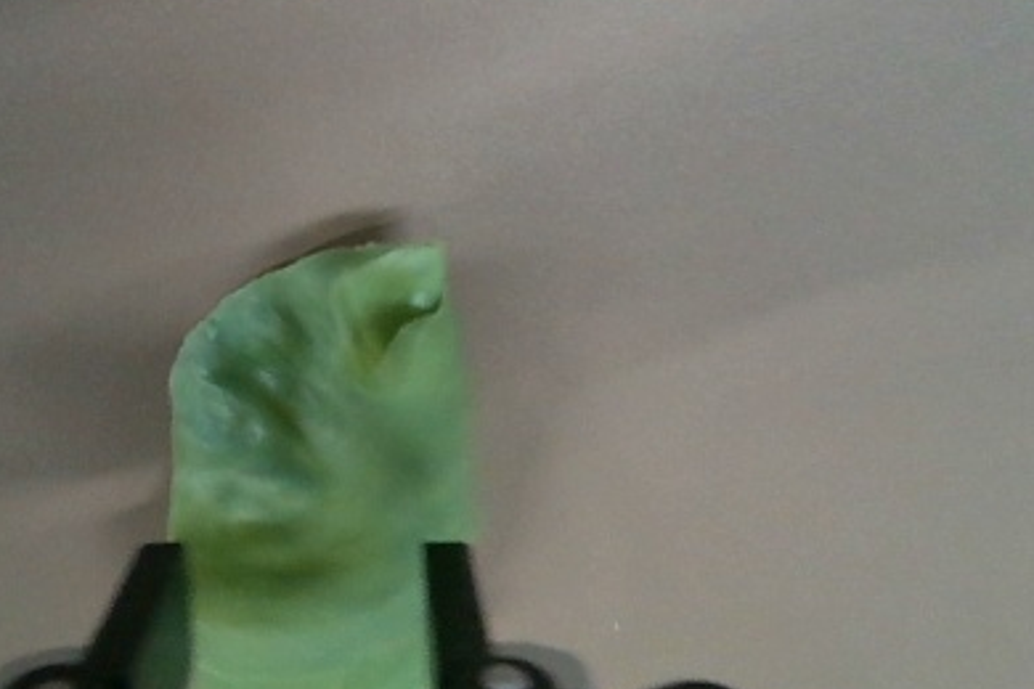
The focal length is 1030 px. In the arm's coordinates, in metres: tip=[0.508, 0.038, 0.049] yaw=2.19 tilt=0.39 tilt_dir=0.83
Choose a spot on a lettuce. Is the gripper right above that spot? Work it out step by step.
Lettuce: pixel (324, 478)
Where the gripper would land: (304, 592)
Gap right in the image ~ 0.004 m
Gap up in the image ~ 0.017 m
Image right, in the arm's axes = (cos(yaw), sin(yaw)) = (cos(2.19), sin(2.19)) = (-0.580, 0.814)
Image up, in the arm's axes = (-sin(yaw), cos(yaw)) = (-0.814, -0.580)
Move = gap right * image right + gap up * image up = 0.004 * (-0.580, 0.814) + 0.017 * (-0.814, -0.580) = (-0.016, -0.007) m
New position = tip + move = (0.508, 0.038) + (-0.016, -0.007) = (0.492, 0.031) m
Distance to move = sqrt((-0.016)**2 + (-0.007)**2) = 0.017 m
Lined up (within 0.02 m)? 0.017 < 0.02, so yes
